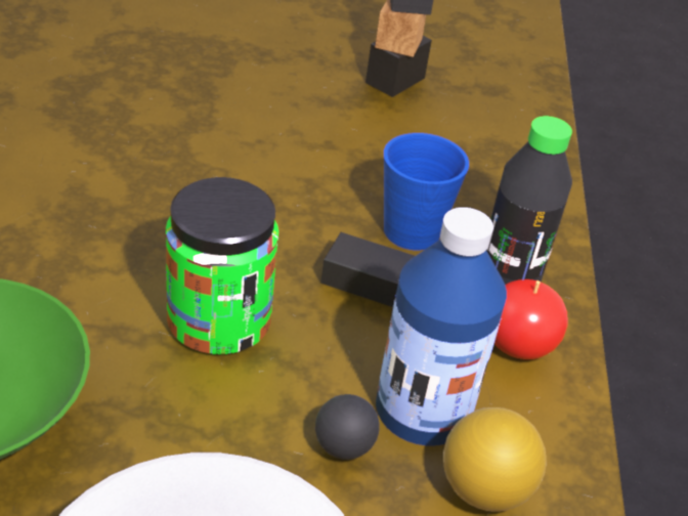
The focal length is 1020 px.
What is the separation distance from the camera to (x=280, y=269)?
81.8 centimetres

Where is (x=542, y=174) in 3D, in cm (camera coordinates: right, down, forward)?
(14.7, -6.2, 75.6)

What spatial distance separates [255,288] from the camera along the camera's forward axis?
705mm

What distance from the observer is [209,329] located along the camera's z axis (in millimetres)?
718

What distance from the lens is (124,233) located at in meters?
0.83

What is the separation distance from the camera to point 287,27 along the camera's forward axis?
3.660ft

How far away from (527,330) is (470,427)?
0.402ft

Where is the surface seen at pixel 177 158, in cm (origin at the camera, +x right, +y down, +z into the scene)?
(-14.9, -8.9, 91.5)

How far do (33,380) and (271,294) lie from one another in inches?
6.85

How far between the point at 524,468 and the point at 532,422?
0.339 feet

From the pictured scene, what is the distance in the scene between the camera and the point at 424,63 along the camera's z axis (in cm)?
104.7

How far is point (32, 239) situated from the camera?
814 mm

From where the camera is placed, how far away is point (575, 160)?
38.65 inches

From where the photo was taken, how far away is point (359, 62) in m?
1.07

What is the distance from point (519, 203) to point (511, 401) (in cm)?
15.0

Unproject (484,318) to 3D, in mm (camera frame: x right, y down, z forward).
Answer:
(87, 38, 626)

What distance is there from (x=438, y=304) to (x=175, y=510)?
19.8cm

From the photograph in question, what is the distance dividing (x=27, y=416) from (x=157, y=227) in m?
0.22
